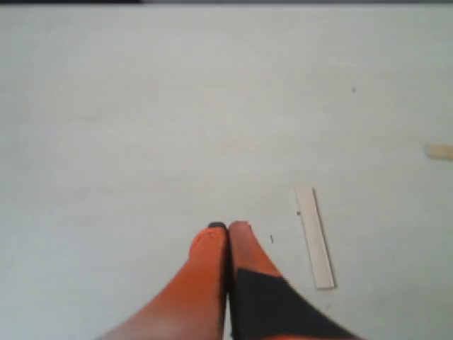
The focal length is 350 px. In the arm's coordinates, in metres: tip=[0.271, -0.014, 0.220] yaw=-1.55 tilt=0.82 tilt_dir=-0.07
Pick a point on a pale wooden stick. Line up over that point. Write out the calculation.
Pale wooden stick: at (320, 260)
Spot straight below the gripper: (203, 299)
Error right in the image: about 0.117 m
Error up in the image: about 0.038 m
Image right, in the arm's axes = (cos(yaw), sin(yaw)) = (cos(-1.55), sin(-1.55)) = (0.021, -1.000)
Image up, in the arm's axes = (-sin(yaw), cos(yaw)) = (1.000, 0.021)
Move = error right * image right + error up * image up = 0.117 * (0.021, -1.000) + 0.038 * (1.000, 0.021) = (0.040, -0.116) m
Goal = tip + move = (0.271, -0.014) + (0.040, -0.116) = (0.311, -0.130) m
Length of the move = sqrt(0.040^2 + (-0.116)^2) = 0.123 m
Lined up before moving (within 0.02 m)? 0.123 >= 0.02, so no
